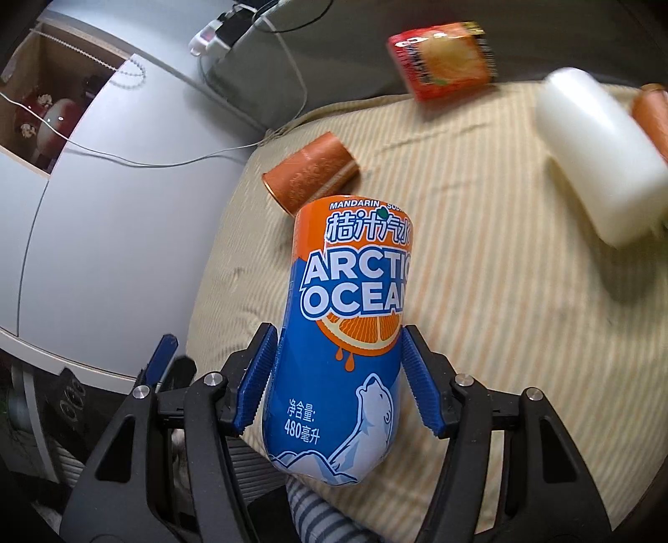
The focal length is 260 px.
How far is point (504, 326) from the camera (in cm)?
13.1
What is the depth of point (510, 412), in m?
0.06
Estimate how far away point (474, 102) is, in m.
0.19
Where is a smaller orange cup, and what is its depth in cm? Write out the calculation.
Position in the image: (323, 166)
Endpoints: (275, 199), (348, 151)
Size in the image = √((348 − 275)² + (199 − 151)²) = 87 px
True size ≈ 8.4 cm
Depth = focal length × true size ÷ size in the image = 260 × 8.4 ÷ 87 = 25.1 cm
